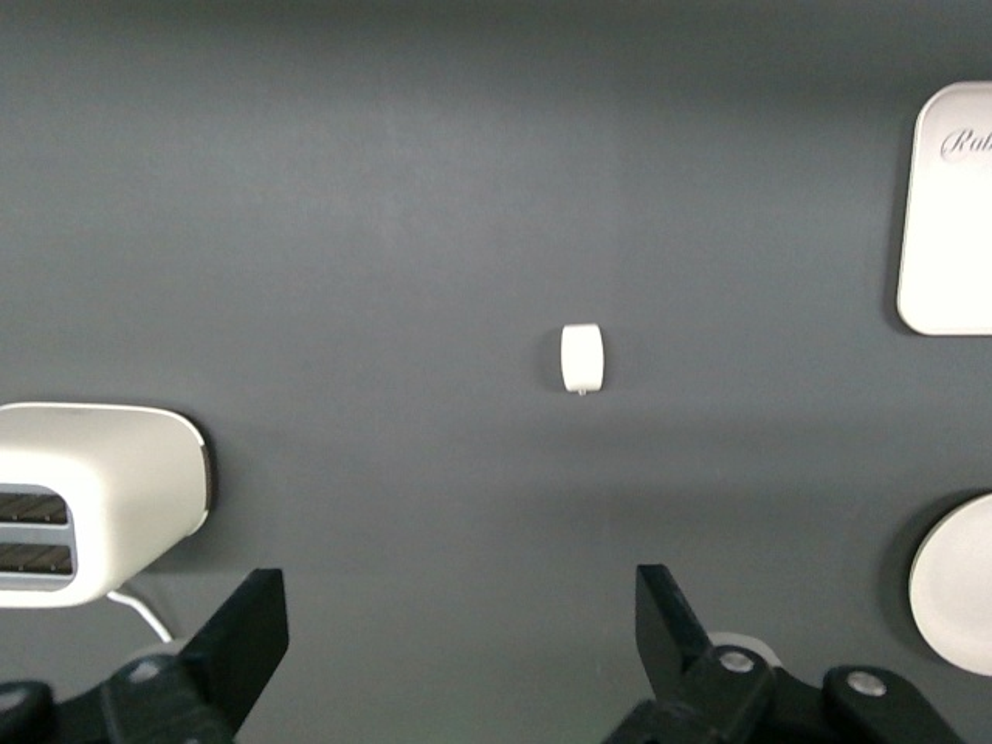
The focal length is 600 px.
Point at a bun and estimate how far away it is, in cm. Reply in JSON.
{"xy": [580, 360], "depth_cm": 55.6}
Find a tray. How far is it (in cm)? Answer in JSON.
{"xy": [949, 234], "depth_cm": 55.3}
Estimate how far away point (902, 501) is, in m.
0.602
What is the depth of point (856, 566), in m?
0.615
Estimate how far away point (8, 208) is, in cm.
57.9
